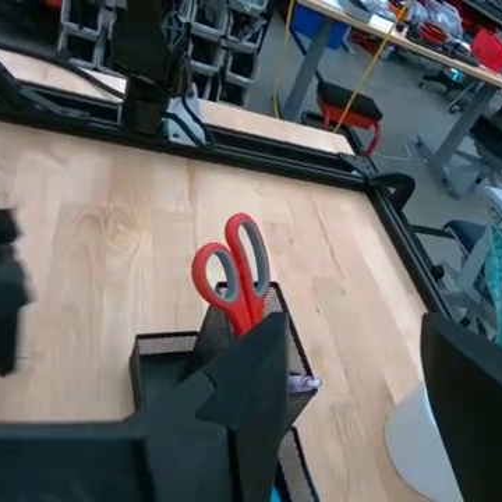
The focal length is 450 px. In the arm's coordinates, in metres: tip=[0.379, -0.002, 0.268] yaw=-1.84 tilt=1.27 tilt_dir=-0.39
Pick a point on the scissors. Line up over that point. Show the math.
Scissors: pixel (230, 279)
Where the gripper would land: below the picture
Offset right in the picture ~ -0.013 m
Offset up in the picture ~ 0.166 m
Picture right, in the arm's axes = (cos(yaw), sin(yaw)) = (cos(-1.84), sin(-1.84)) = (-0.266, -0.964)
Picture up, in the arm's axes = (-sin(yaw), cos(yaw)) = (0.964, -0.266)
Move = offset right * picture right + offset up * picture up = -0.013 * (-0.266, -0.964) + 0.166 * (0.964, -0.266) = (0.163, -0.032) m
Target = tip + move = (0.379, -0.002) + (0.163, -0.032) = (0.542, -0.034) m
Length of the move = sqrt(0.163**2 + (-0.032)**2) = 0.166 m
Lined up before the move (within 0.02 m)? 0.166 >= 0.02, so no
